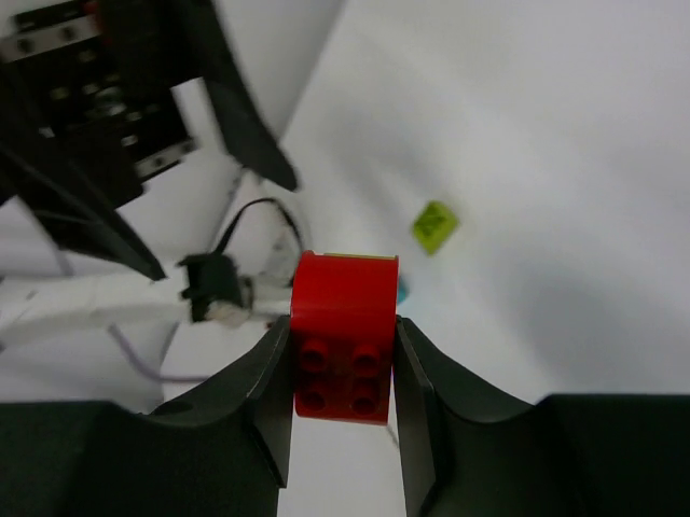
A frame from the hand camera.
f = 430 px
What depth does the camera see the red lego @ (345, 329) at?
12.9 centimeters
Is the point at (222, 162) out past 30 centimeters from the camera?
Yes
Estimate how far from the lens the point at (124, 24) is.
22.3 centimeters
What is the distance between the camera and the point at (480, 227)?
39.8 centimeters
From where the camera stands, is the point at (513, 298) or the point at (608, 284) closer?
The point at (608, 284)
